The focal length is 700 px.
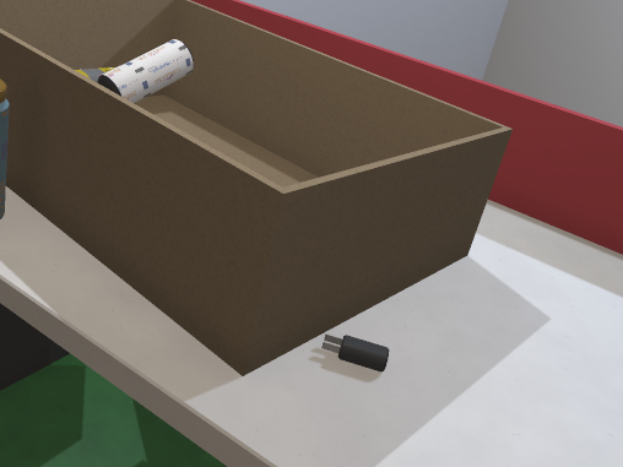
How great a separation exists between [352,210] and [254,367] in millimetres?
156

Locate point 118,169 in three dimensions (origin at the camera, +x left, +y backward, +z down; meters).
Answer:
(0.177, -0.631, -0.059)

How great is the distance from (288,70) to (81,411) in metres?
0.965

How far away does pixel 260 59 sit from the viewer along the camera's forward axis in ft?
3.315

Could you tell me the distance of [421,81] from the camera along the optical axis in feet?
3.556

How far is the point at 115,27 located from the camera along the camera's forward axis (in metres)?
1.030

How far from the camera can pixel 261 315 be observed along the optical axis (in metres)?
0.562

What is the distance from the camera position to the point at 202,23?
3.507ft

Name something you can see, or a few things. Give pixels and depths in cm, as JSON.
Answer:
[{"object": "can", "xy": [150, 71], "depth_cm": 91.9}, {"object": "plug", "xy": [358, 352], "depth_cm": 62.2}]

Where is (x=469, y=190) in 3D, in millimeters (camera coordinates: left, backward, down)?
(-176, -785, -48)

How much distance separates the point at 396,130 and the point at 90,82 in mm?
409

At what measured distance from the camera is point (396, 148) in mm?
899

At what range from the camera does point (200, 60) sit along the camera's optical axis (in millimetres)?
1091

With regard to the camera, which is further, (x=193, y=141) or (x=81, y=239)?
(x=81, y=239)

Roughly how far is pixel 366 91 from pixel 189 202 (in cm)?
40.7

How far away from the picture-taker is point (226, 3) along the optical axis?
123.0 cm
